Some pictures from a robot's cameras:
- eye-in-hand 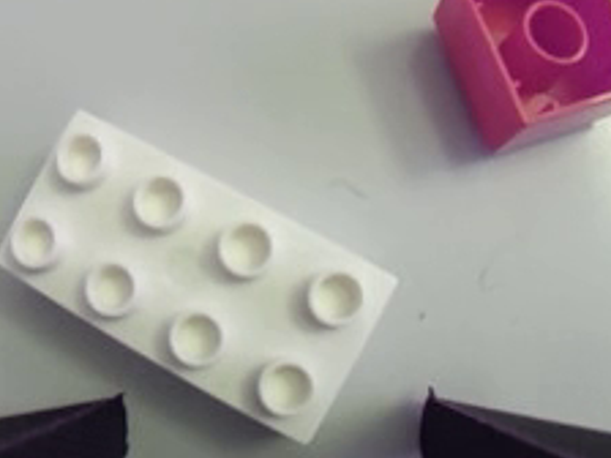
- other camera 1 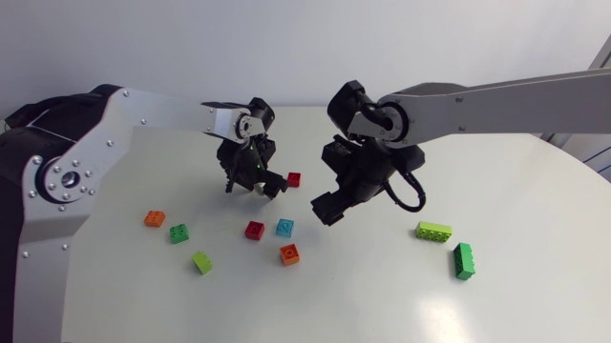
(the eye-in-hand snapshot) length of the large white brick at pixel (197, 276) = 0.06 m
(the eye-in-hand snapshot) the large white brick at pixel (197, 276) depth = 0.10 m
